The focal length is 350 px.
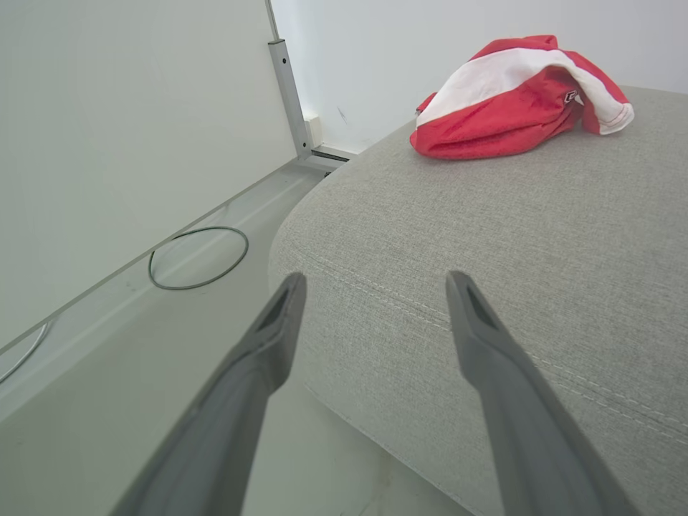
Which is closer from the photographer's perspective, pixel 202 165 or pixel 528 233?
pixel 528 233

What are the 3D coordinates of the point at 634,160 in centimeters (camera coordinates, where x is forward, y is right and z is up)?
(27.1, 24.6, 8.3)

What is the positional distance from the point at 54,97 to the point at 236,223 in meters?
0.470

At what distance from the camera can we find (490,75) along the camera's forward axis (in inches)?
12.09

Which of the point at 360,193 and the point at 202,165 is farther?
the point at 202,165

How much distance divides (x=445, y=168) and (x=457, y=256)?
0.370 ft

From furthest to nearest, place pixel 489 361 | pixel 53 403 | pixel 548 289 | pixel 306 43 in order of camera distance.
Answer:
pixel 306 43
pixel 53 403
pixel 548 289
pixel 489 361

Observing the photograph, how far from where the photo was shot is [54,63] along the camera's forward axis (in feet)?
1.902

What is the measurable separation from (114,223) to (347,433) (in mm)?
609

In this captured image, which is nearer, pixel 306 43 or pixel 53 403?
pixel 53 403

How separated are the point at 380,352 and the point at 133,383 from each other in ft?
1.785

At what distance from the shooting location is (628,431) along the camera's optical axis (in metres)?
0.164

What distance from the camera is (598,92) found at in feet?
0.914

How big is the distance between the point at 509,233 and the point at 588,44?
555 millimetres

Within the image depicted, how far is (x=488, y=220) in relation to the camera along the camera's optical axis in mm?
265

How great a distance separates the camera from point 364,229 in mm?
296

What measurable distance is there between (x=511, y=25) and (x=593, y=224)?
1.892ft

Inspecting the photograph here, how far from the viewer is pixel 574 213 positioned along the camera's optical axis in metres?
0.247

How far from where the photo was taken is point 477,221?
267 mm

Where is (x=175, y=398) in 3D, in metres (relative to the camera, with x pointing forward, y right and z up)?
(0.569, -0.273, -0.229)

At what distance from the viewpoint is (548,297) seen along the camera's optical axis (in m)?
0.211

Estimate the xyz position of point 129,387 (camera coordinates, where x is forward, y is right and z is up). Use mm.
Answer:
(605, -368, -223)

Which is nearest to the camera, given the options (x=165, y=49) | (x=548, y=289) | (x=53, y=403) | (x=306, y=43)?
(x=548, y=289)
